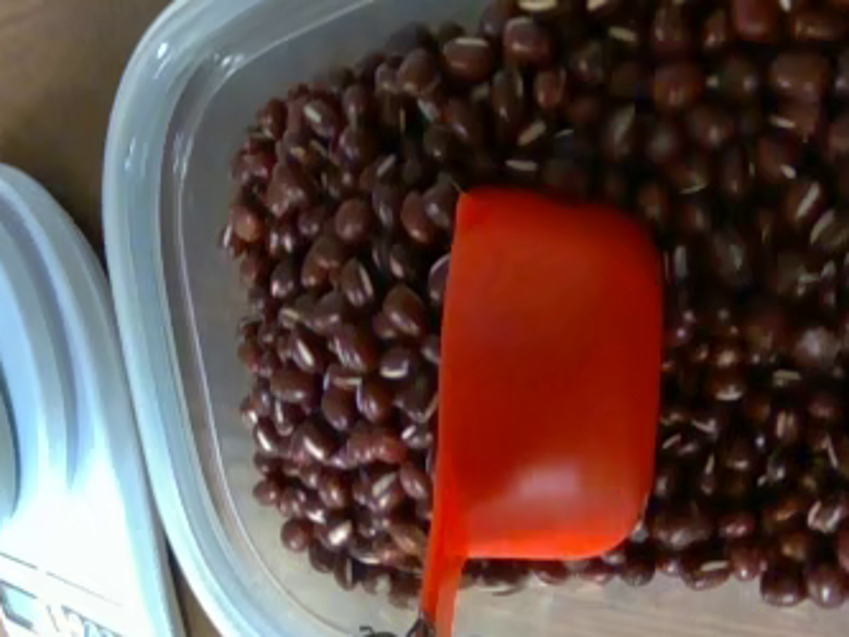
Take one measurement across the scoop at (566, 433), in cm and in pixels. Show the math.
Real size ≈ 2.8 cm
Opposite edges: (440, 424), (656, 440)
Size in the image = √((656 − 440)² + (440 − 424)²) = 217 px
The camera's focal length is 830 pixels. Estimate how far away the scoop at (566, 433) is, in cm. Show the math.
Depth = focal length × real size / size in the image = 830 × 2.8 / 217 = 10.7 cm
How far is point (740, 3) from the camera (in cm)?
9.8
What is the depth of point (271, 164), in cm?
14.3
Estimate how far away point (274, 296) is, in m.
0.148
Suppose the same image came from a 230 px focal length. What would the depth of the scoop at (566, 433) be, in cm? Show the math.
Depth = focal length × real size / size in the image = 230 × 2.8 / 217 = 3.0 cm
